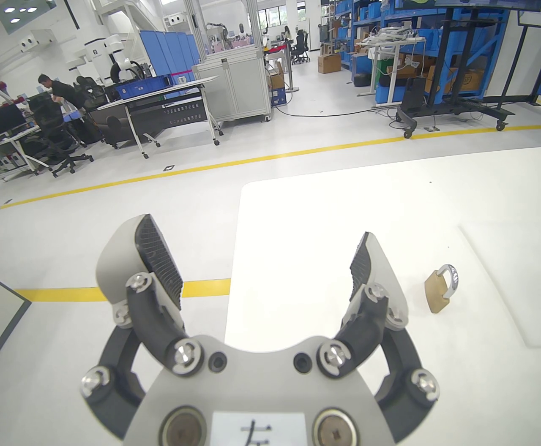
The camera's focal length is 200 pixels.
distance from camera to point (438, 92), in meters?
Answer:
Point (438, 92) sits about 2.094 meters away.
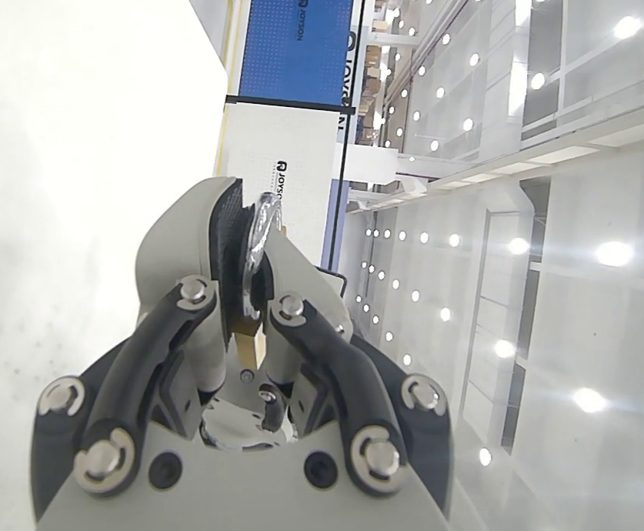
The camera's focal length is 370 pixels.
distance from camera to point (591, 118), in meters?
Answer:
Point (591, 118) sits about 5.080 meters away.
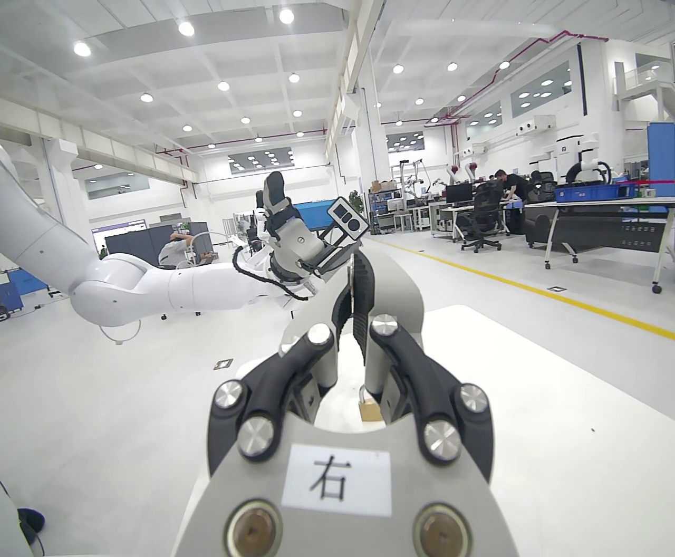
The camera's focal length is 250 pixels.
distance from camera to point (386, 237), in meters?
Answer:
Point (386, 237) sits about 6.793 meters away.
